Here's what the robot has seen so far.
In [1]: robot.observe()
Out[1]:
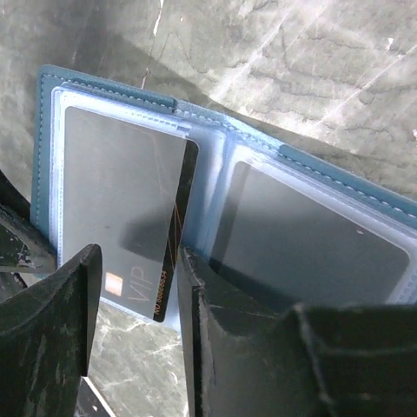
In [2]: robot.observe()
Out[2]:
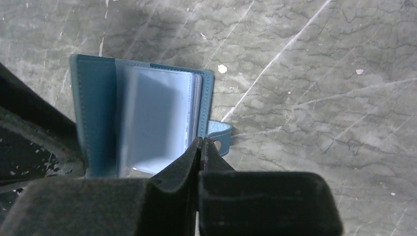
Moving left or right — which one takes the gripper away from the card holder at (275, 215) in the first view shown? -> left
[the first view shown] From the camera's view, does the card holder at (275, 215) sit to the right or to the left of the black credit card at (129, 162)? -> right
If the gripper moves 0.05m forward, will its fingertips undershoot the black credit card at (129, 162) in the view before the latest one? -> no
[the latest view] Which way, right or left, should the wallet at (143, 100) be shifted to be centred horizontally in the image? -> right
